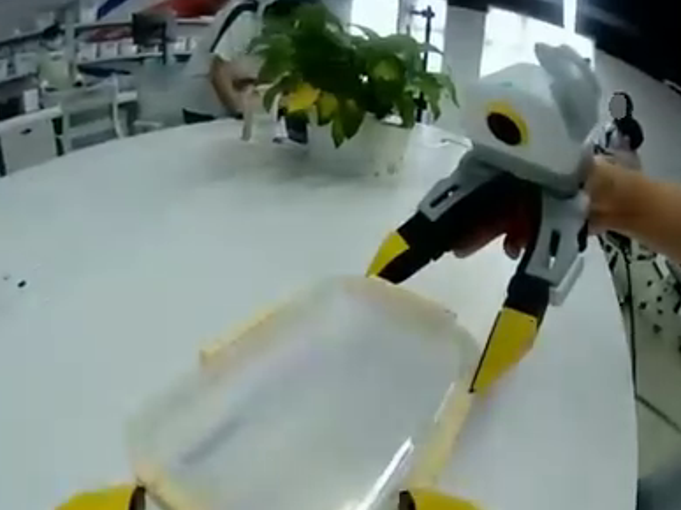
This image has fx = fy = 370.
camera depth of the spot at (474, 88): 19.2 centimetres
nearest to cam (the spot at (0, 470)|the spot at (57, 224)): The spot at (0, 470)
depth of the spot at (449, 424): 17.4 centimetres
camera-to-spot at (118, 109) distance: 243.8 centimetres
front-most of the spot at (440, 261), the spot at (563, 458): The spot at (563, 458)
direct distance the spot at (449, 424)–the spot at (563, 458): 14.0 centimetres
